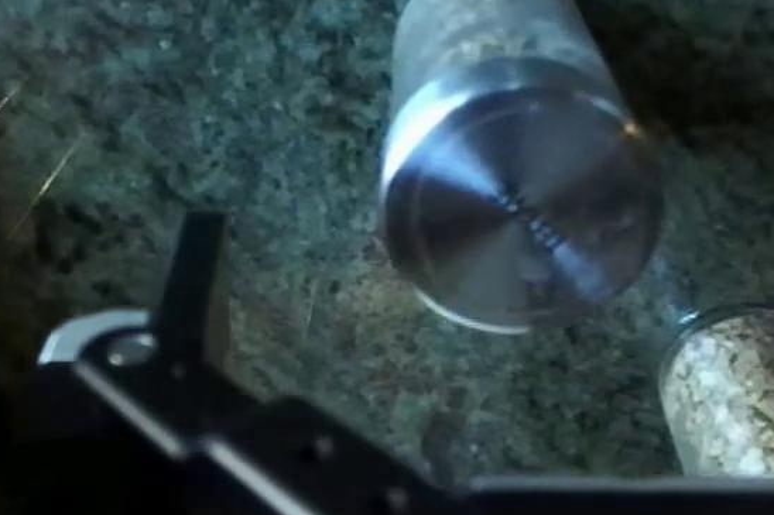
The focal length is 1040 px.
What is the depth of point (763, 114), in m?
0.244
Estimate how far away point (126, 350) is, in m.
0.114
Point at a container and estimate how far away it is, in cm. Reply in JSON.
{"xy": [521, 189], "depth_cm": 15.9}
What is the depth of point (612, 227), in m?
0.160
